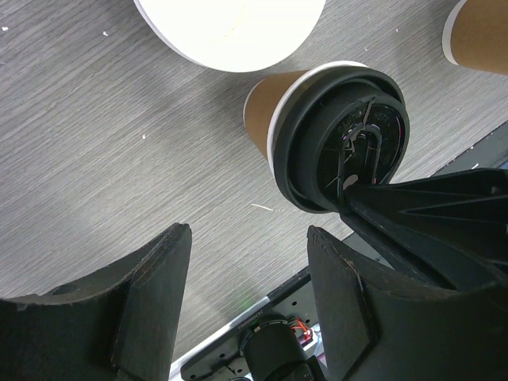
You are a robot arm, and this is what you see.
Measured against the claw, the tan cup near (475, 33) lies right.
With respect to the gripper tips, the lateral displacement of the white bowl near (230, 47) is 0.7 cm left.
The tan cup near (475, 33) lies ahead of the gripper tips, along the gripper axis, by 18.7 cm.
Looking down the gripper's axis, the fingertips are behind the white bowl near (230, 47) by 5.5 cm.
